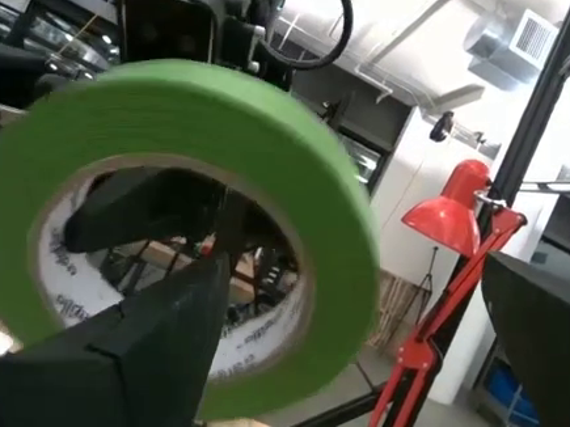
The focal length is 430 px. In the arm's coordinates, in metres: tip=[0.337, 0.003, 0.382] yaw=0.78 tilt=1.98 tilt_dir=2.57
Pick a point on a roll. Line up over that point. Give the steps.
Roll: at (169, 113)
Going straight down, the gripper lands at: (359, 269)
Gap right in the picture ≈ -0.056 m
Gap up in the picture ≈ -0.014 m, after correcting for the viewing angle (in raw pixels, the point is above the landing spot)
Picture right, in the arm's axes = (cos(yaw), sin(yaw)) = (cos(0.78), sin(0.78)) = (0.711, 0.703)
Picture up, in the arm's axes = (-sin(yaw), cos(yaw)) = (-0.703, 0.711)
Move = gap right · picture right + gap up · picture up = -0.056 · (0.711, 0.703) + (-0.014) · (-0.703, 0.711) = (-0.030, -0.049) m
Target = tip + move = (0.337, 0.003) + (-0.030, -0.049) = (0.307, -0.046) m
Length of the move = √((-0.030)² + (-0.049)²) = 0.057 m
Lined up to begin with (within 0.02 m)? 0.057 ≥ 0.02, so no
